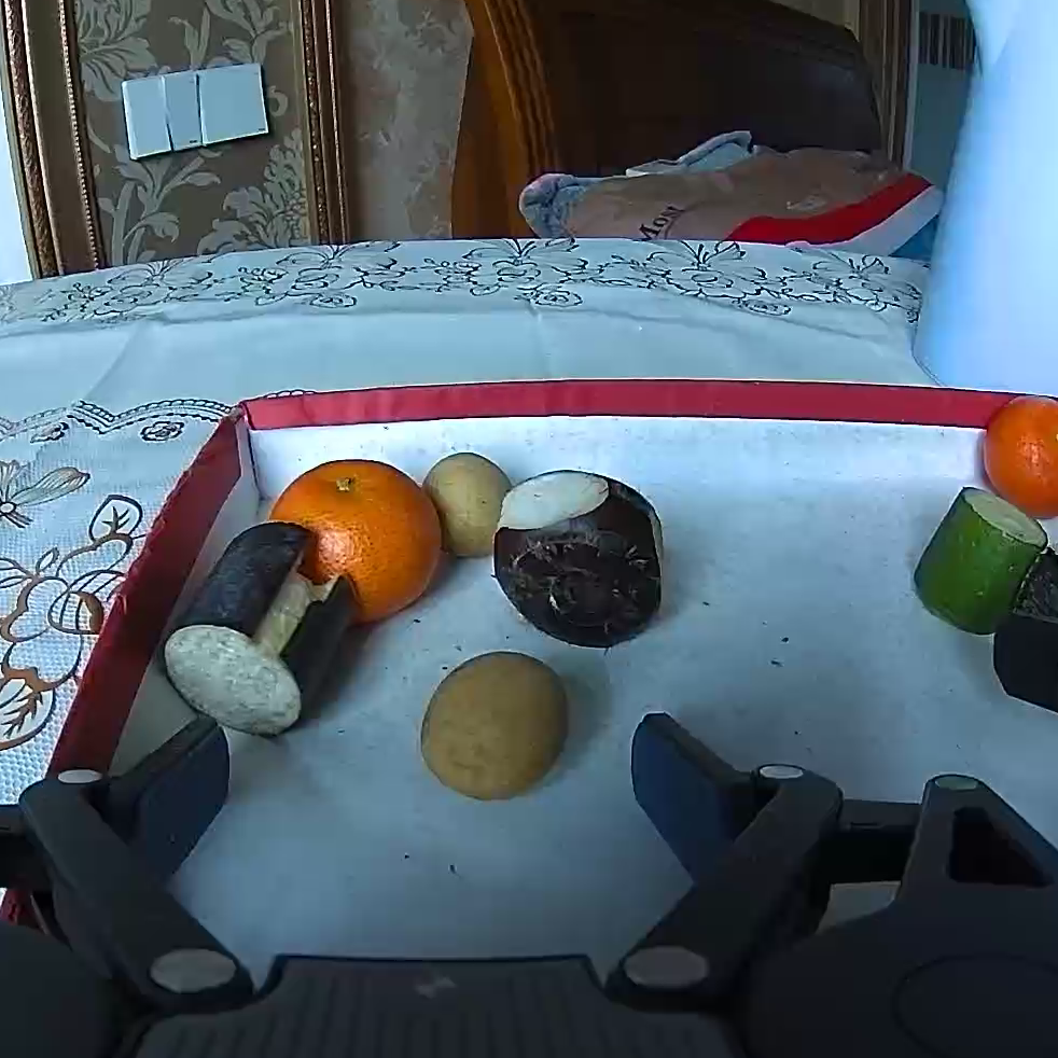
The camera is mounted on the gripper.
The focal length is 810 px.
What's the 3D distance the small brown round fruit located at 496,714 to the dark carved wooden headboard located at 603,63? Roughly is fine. around 127 centimetres
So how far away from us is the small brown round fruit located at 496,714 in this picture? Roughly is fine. around 15 centimetres
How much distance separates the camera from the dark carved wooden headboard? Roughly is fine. around 110 centimetres
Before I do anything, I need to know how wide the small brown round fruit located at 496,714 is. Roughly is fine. around 3 centimetres
